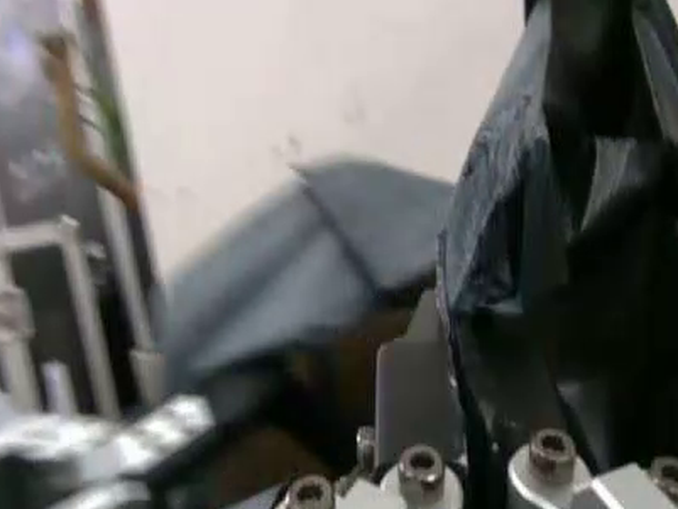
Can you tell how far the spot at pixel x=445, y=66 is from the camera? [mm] 520
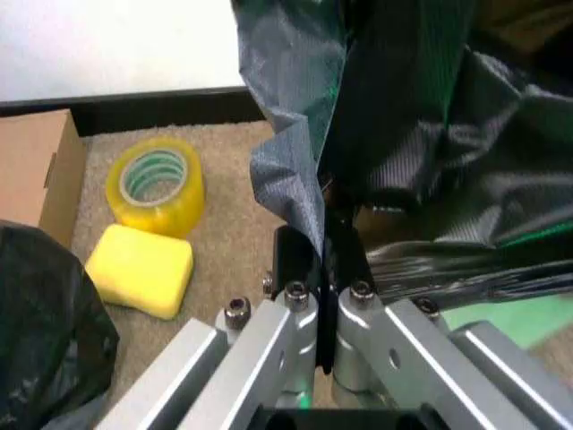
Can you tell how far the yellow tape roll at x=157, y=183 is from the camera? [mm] 431
